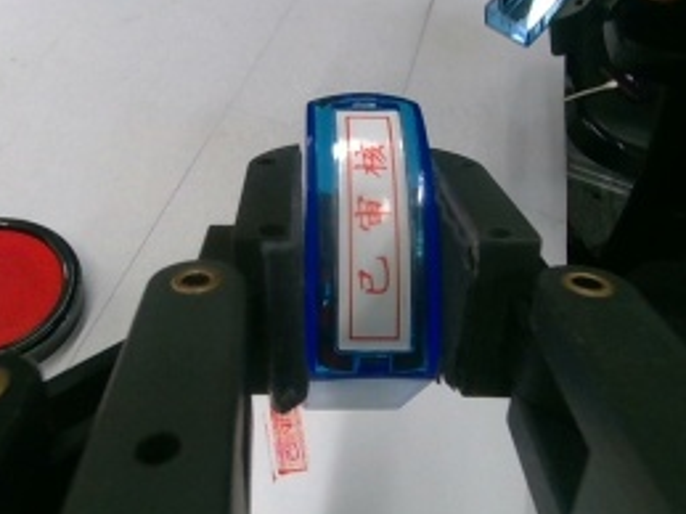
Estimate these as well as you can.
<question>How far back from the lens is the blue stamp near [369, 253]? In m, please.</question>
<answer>0.098 m.</answer>
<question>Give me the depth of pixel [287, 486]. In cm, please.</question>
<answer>20.5 cm.</answer>
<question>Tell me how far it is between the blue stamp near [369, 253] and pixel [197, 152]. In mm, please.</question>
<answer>218 mm.</answer>
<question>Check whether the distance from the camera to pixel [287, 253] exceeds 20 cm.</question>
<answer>No.</answer>
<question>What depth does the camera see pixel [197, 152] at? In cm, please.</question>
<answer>29.3 cm.</answer>
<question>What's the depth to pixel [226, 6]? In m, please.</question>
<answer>0.377 m.</answer>
